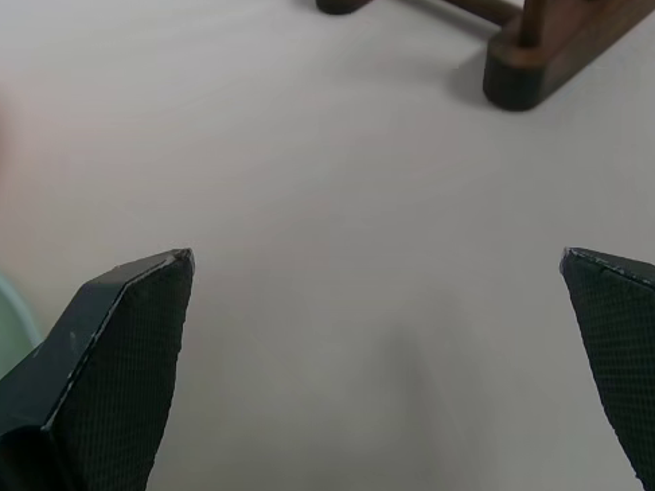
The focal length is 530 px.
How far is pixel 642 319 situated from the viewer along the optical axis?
0.08m

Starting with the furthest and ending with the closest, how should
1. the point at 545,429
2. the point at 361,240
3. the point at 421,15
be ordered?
the point at 421,15 > the point at 361,240 > the point at 545,429

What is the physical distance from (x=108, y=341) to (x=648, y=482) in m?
0.08

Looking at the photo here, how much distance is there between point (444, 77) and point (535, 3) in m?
0.04

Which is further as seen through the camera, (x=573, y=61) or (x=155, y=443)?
(x=573, y=61)

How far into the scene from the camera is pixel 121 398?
2.79 inches

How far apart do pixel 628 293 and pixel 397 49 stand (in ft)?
0.51

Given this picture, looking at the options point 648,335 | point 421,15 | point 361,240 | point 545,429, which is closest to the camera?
point 648,335

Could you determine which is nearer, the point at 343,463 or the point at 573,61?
the point at 343,463

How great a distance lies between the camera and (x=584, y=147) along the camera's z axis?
0.17 m

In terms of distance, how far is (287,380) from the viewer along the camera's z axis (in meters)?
0.13

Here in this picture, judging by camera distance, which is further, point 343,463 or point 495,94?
point 495,94

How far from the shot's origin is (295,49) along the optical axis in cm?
21.8

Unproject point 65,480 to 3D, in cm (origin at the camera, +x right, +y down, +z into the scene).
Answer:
(-2.9, 2.6, 6.0)

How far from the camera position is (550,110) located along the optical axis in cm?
18.0

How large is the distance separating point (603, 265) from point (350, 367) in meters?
0.07

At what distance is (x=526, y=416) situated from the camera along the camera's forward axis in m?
0.12

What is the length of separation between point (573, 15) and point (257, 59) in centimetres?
12.1

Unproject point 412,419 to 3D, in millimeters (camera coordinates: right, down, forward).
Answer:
(20, 41, 127)

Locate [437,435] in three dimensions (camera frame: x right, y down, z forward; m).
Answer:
(0.026, 0.044, 0.124)

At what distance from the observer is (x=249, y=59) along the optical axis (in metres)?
0.22

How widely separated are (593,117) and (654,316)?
4.81 inches

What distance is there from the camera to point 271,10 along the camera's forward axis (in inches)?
9.33
